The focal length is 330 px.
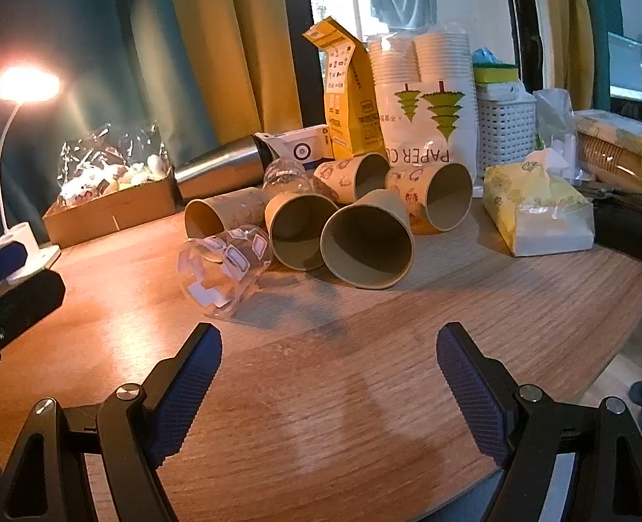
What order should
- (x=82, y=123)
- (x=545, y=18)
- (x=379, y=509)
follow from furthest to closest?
1. (x=545, y=18)
2. (x=82, y=123)
3. (x=379, y=509)

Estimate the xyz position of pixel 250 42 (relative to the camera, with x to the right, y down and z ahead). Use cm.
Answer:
(-12.6, -37.3, 46.1)

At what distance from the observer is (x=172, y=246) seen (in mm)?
394

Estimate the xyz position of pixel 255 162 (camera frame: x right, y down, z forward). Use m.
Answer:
(-0.111, -0.165, 0.524)

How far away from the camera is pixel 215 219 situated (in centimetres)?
34.5

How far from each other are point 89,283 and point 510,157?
58.5 cm

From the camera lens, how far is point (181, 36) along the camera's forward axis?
0.405 meters

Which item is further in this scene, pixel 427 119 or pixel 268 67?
pixel 268 67

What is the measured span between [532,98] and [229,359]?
48.9cm

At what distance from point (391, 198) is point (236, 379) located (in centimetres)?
19.3

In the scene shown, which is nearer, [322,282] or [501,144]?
[322,282]

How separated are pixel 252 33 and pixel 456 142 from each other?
0.387 metres

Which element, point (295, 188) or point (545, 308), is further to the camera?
point (295, 188)

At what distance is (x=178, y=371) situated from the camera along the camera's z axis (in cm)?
8.6

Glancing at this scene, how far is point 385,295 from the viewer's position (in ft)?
0.839

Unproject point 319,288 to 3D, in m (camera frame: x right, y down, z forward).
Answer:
(-0.002, 0.023, 0.279)

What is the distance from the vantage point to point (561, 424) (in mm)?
57

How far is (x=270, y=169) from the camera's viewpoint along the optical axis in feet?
1.400

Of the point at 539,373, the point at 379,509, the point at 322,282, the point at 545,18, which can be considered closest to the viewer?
the point at 379,509

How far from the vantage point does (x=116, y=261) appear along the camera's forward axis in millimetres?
379

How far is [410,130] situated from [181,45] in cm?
39.0

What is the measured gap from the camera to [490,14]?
1.321 metres

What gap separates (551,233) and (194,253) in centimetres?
30.8
